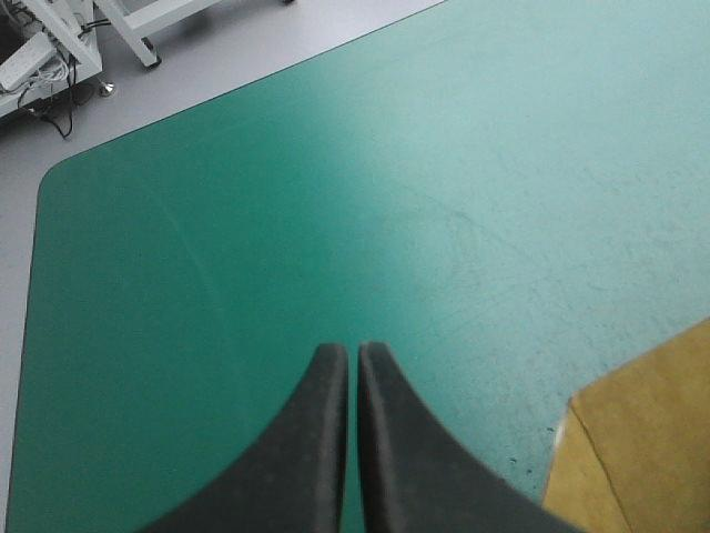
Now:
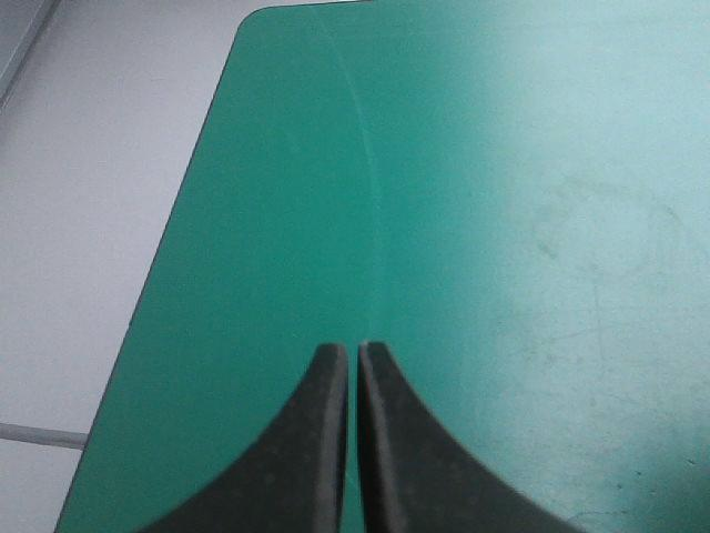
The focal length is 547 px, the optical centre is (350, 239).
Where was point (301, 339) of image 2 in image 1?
[184, 469]
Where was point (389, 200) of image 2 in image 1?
[228, 297]
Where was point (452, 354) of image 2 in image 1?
hidden
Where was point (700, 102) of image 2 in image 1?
[454, 115]
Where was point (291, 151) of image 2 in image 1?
[123, 287]
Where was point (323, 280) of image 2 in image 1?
[189, 400]
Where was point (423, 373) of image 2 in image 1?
hidden
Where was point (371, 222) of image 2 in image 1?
[217, 325]
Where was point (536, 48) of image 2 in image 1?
[311, 115]
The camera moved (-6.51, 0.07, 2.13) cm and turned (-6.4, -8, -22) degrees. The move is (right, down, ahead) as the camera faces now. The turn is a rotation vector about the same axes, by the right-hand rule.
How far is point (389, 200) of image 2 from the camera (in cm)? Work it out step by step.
In image 1: (228, 297)
Lens distortion: small
With the camera's turn undone = (228, 297) rotated by (6.4, 8, 22) degrees = (304, 202)
Shift in x = 304 - 389 = -85 px
Pixels from centre = 304 - 350 = -46 px
Depth = (focal length · move right - pixels from centre · move ahead) / shift = (547 · (-6.51) - (-46) · 2.13) / (-85) = (-3560.97 - (-97.98)) / (-85) = -3462.99 / (-85) = 40.7 cm
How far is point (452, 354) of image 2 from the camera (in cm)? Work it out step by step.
In image 1: hidden, so can't triangulate
Depth ≈ 34.6 cm
